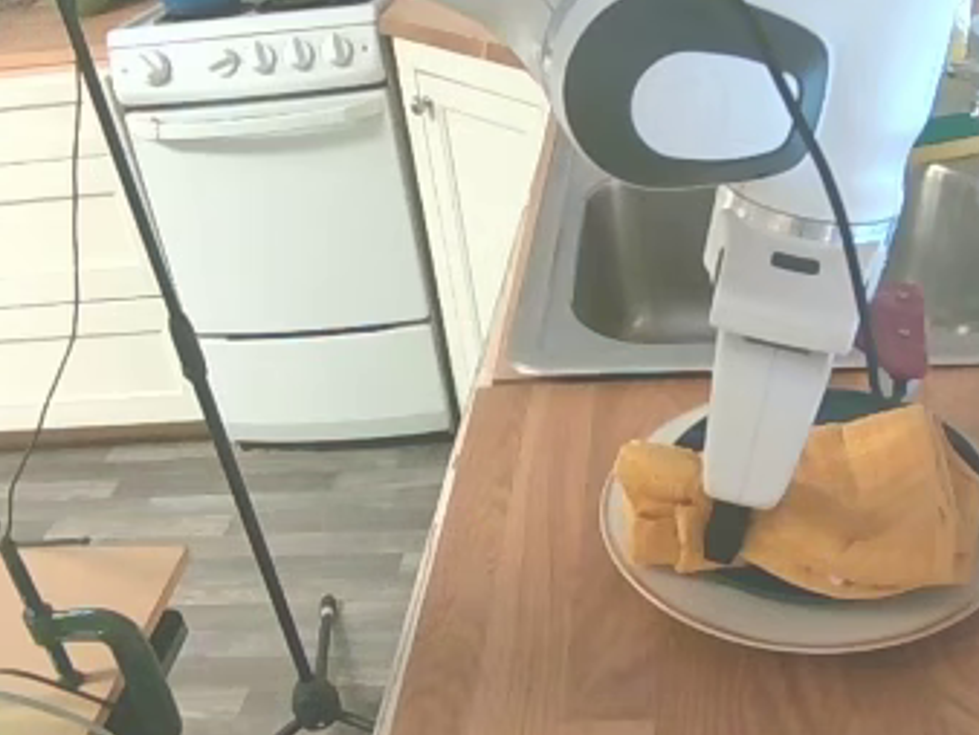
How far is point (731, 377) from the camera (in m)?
0.491
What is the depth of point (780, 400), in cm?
48.8
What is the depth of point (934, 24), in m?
0.466
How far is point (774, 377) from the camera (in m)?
0.487
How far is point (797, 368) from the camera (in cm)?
48.7
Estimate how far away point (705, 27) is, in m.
0.436
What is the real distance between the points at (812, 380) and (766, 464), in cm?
4.4
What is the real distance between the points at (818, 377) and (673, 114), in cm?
13.0
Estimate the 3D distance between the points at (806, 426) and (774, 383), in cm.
2.4
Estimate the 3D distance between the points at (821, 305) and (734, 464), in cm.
8.1
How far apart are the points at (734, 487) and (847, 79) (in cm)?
18.4
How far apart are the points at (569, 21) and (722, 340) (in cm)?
15.2
